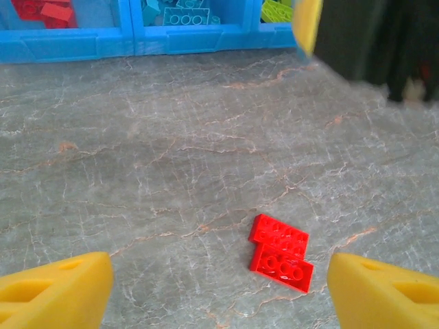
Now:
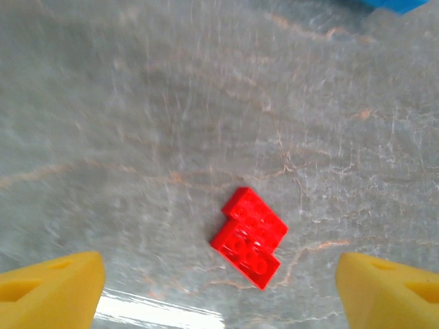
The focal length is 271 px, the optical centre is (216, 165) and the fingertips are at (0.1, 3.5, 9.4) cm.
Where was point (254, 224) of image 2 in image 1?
[277, 240]
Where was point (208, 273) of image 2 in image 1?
[258, 294]
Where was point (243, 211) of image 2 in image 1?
[263, 233]
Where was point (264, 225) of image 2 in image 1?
[285, 238]
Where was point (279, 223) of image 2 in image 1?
[299, 233]
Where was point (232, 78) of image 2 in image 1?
[217, 140]
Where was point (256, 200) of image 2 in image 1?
[271, 221]
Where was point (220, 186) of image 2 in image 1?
[240, 221]
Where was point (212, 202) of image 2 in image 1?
[239, 236]
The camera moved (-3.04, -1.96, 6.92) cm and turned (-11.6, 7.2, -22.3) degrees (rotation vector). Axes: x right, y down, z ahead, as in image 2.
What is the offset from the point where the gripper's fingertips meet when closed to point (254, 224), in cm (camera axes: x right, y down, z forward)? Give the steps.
Match in image 1: (277, 240)
Lens distortion: small
Corrected for the turn = (277, 240) rotated by (11.6, -7.2, 22.3) degrees = (220, 194)
Disparity in x = 220 − 254 = -34 px
Pixels from centre = 220 − 216 = 4 px
Depth = (focal length × move right − pixels from centre × move ahead) / disparity = (271 × (-3.04) − 4 × 6.92) / (-34) = (-823.84 − 27.68) / (-34) = -851.52 / (-34) = 25.0 cm
Right of the camera = (x − centre x) × depth / focal length = (254 − 216) × 25.0 / 271 = 3.5 cm
Down from the camera = (y − centre y) × depth / focal length = (224 − 165) × 25.0 / 271 = 5.4 cm
From the fingertips = (right, down, depth) − fingertips = (3.5, 5.4, 25.0) − (0.1, 3.5, 9.4) = (3.4, 1.9, 15.6) cm
Would the fingertips close on that exact spot? no
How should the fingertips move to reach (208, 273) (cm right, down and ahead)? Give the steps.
Match in image 1: (258, 294)
Lens distortion: small
Corrected for the turn = (258, 294) rotated by (11.6, -7.2, 22.3) degrees = (185, 232)
Disparity in y = 232 − 273 = -41 px
Pixels from centre = 232 − 165 = 67 px
Depth = (focal length × move down − pixels from centre × move ahead) / disparity = (271 × (-1.96) − 67 × 6.92) / (-41) = (-531.16 − 463.64) / (-41) = -994.8 / (-41) = 24.3 cm
Right of the camera = (x − centre x) × depth / focal length = (208 − 216) × 24.3 / 271 = -0.7 cm
Down from the camera = (y − centre y) × depth / focal length = (273 − 165) × 24.3 / 271 = 9.7 cm
From the fingertips = (right, down, depth) − fingertips = (-0.7, 9.7, 24.3) − (0.1, 3.5, 9.4) = (-0.8, 6.2, 14.9) cm
Would the fingertips close on that exact spot? no
